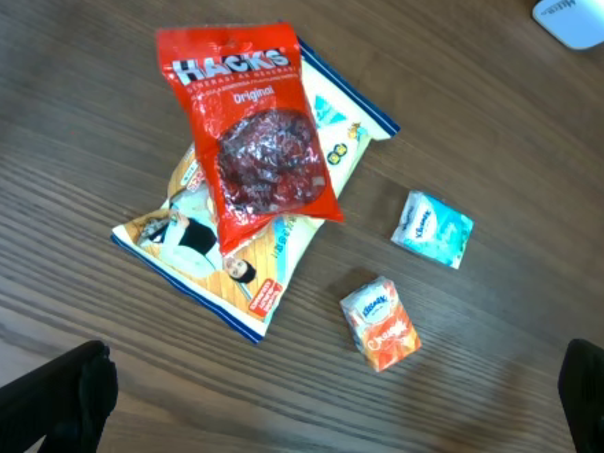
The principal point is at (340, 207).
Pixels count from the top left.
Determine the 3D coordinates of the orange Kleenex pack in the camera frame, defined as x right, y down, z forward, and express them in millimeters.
(42, 114, 400)
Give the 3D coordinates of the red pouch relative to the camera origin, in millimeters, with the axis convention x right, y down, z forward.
(-78, -101, 318)
